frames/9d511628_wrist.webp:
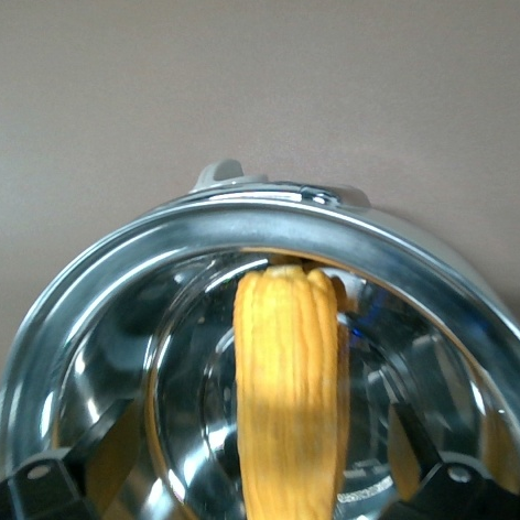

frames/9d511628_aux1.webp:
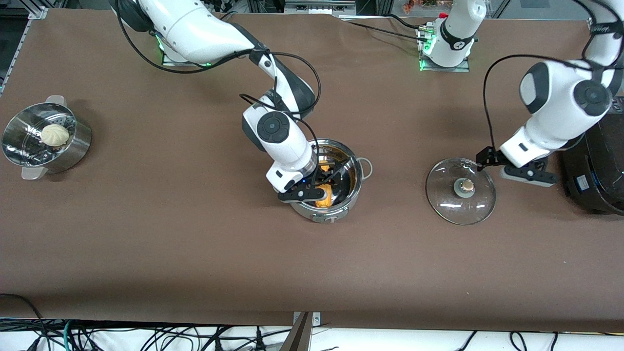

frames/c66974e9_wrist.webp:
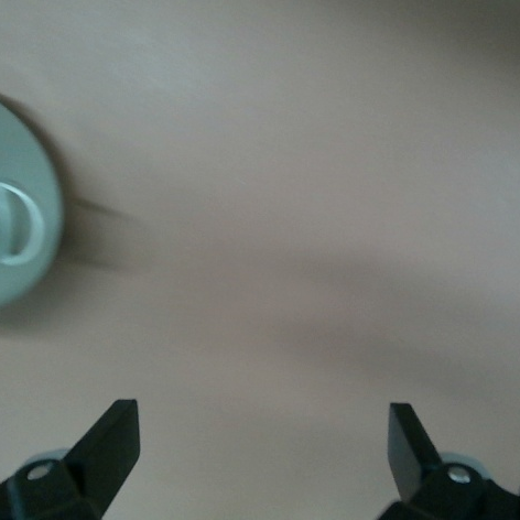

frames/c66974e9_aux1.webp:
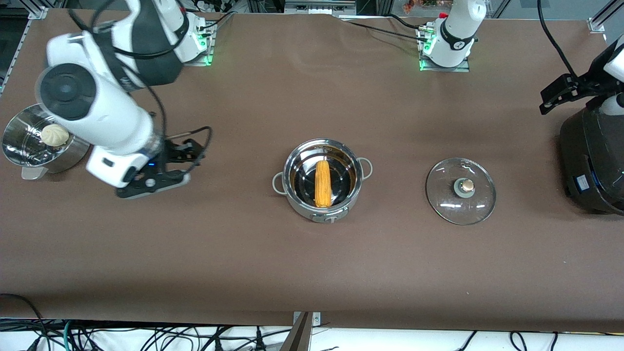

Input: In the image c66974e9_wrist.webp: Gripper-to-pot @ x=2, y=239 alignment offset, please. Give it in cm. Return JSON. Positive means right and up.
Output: {"right_cm": -23.9, "up_cm": 5.1}
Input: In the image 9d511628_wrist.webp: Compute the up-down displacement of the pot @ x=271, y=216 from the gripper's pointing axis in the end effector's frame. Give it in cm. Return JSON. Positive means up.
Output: {"up_cm": 7.5}
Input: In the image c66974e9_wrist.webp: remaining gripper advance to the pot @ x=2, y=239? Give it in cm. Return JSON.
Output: {"result_cm": 20.9}
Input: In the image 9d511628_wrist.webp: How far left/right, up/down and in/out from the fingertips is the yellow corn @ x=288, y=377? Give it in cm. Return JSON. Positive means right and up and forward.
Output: {"right_cm": 0.8, "up_cm": 1.4, "forward_cm": 0.1}
